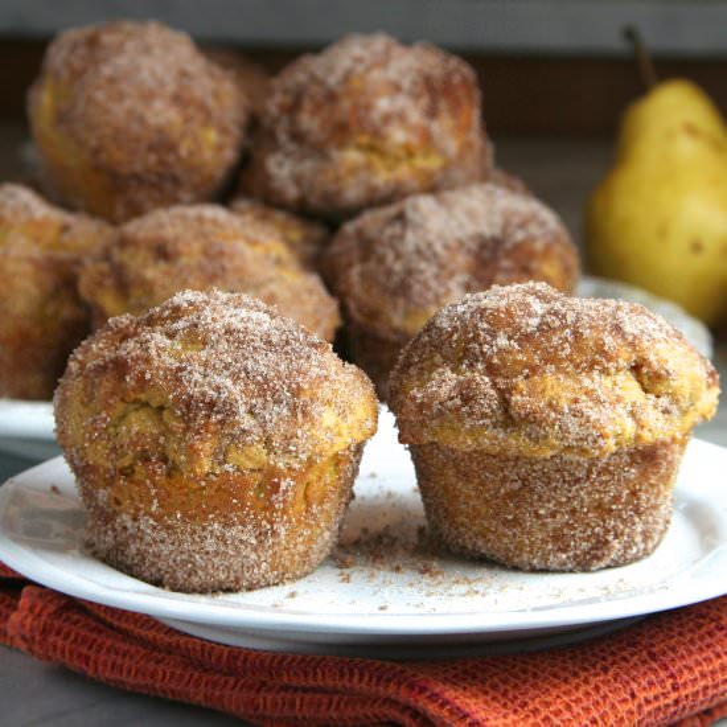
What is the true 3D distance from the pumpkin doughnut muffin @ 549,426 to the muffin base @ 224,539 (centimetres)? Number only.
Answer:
7.5
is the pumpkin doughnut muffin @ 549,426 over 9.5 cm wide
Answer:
no
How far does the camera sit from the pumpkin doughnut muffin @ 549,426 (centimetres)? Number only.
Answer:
43.3
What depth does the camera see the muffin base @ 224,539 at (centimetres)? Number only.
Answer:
43.5
